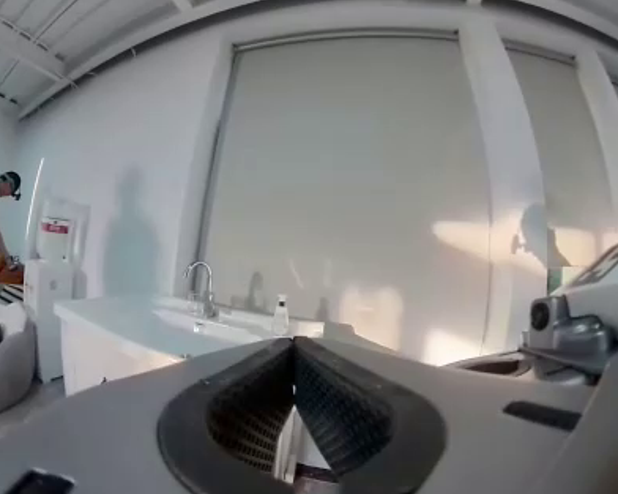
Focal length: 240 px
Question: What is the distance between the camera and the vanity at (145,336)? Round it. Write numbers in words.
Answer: sixty-six centimetres

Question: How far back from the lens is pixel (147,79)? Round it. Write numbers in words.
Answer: one hundred thirty-five centimetres

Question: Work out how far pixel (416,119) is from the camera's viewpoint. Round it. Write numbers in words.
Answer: one hundred fifteen centimetres

